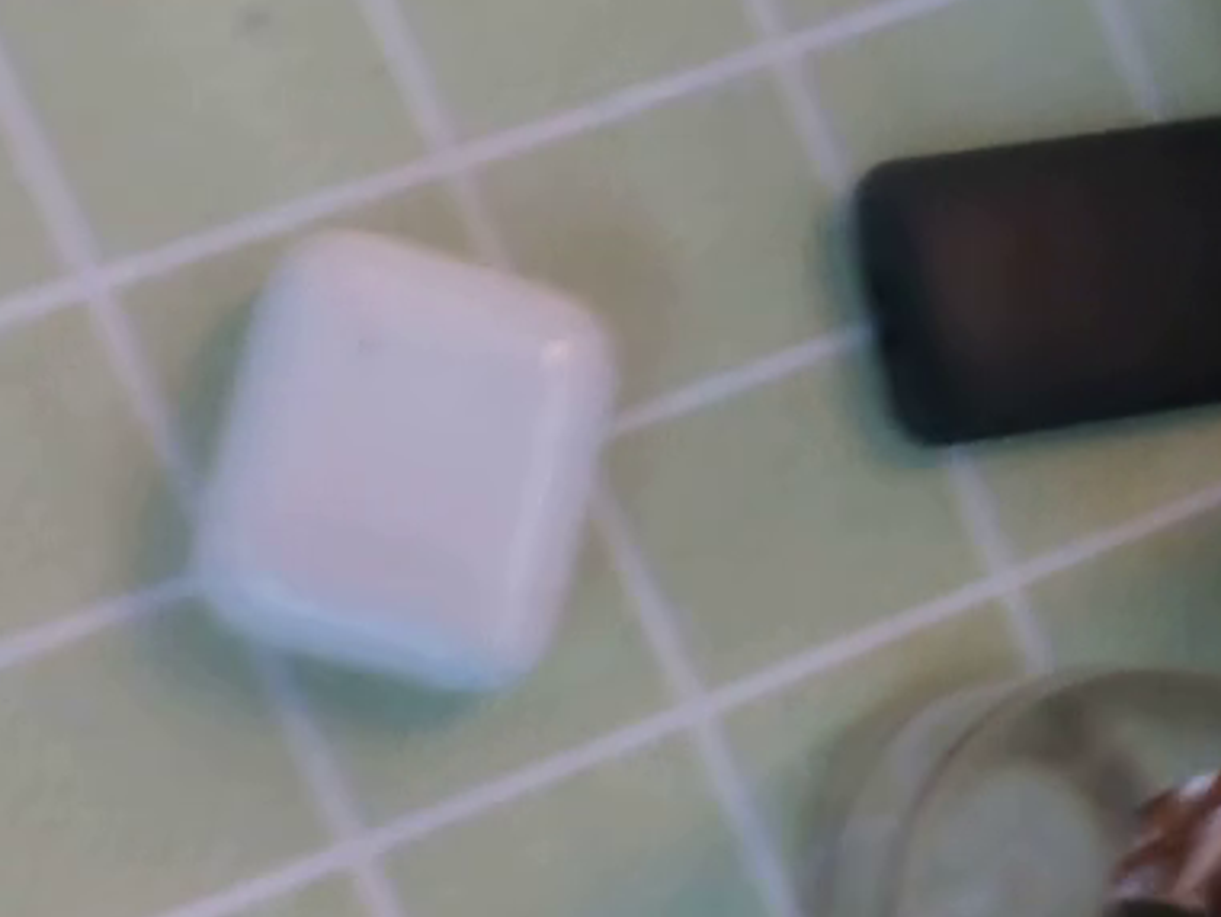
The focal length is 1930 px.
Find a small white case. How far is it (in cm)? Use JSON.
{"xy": [424, 395], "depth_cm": 23.5}
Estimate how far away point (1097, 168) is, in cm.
26.2
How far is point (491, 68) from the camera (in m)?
0.26
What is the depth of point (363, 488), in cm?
23.4
